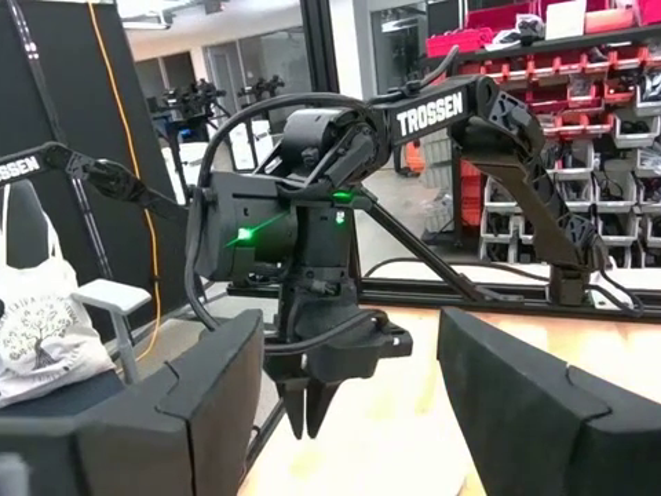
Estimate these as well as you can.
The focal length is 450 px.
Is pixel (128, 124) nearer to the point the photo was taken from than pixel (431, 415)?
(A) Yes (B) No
B
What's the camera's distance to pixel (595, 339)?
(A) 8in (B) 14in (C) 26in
C
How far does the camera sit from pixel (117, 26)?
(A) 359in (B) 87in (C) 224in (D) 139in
B
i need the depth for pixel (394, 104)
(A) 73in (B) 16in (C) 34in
B
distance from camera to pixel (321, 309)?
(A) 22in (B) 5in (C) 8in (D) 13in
D
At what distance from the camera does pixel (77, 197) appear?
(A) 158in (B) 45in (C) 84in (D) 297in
C
